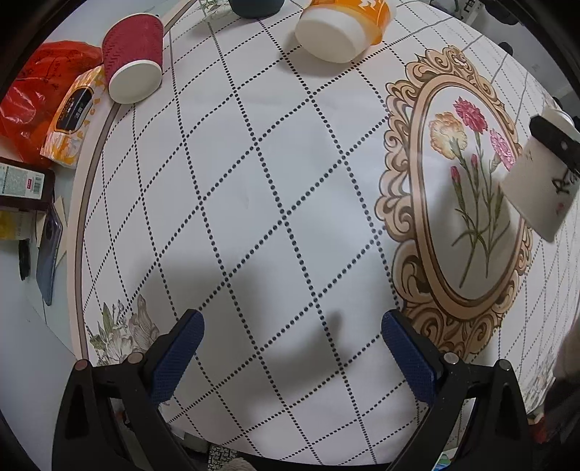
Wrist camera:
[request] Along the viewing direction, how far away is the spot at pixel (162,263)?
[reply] 17 centimetres.
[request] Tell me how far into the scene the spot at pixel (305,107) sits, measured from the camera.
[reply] 16 centimetres from the camera.
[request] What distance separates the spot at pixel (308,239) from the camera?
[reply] Maybe 16 centimetres.
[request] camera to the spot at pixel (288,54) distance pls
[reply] 16 centimetres from the camera.
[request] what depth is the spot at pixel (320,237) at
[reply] About 16 centimetres.
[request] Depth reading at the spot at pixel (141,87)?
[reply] Depth: 15 centimetres.
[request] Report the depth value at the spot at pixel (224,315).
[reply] Maybe 16 centimetres.
